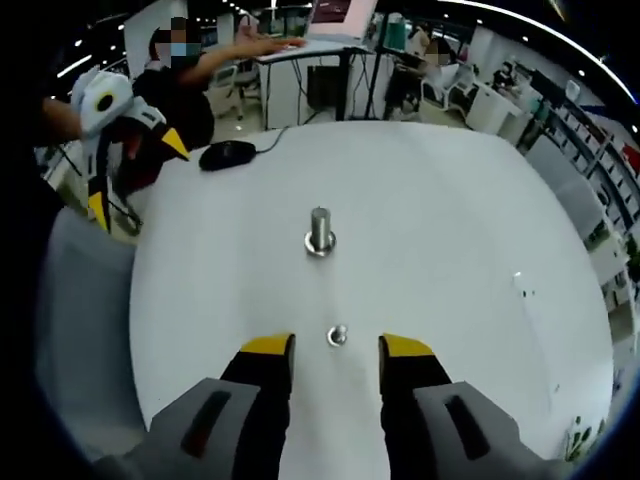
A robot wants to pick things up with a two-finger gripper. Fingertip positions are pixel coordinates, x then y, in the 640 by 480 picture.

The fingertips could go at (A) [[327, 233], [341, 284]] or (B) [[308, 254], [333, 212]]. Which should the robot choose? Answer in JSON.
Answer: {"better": "B", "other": "finger_hits_object"}

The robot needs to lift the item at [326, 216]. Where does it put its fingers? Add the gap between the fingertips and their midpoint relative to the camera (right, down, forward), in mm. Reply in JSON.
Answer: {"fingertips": [[301, 231], [339, 232]], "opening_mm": 40, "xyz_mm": [-7, -13, 223]}

